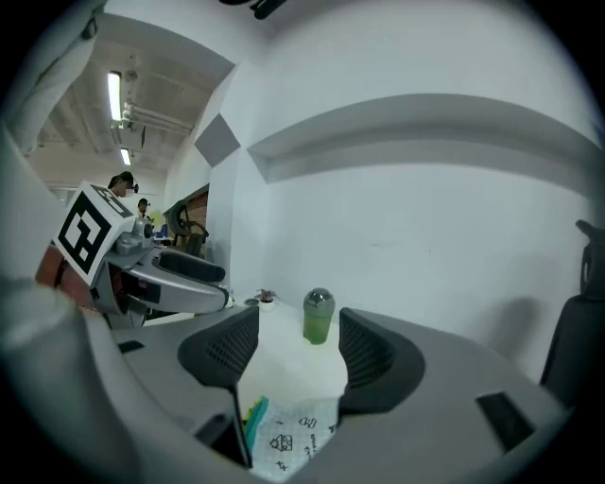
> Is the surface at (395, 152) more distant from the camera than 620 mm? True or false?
false
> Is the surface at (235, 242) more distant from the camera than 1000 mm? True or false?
false
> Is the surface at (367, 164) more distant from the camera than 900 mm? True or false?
false
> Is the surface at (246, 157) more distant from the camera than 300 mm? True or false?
true
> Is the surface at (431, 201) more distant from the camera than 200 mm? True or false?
true
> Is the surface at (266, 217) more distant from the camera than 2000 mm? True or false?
false
